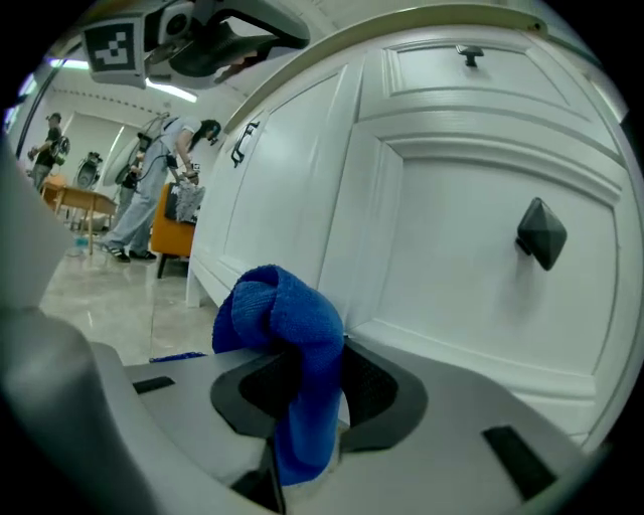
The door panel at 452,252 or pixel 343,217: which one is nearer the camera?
The door panel at 452,252 is nearer the lens.
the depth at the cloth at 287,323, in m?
It's 0.074 m away.
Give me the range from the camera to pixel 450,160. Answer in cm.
About 7.6 cm.
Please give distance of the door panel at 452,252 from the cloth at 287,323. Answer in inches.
It's about 4.1 in.
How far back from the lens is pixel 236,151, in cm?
Roughly 27.1 cm.
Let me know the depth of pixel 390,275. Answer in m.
Somewhere near 0.097 m.
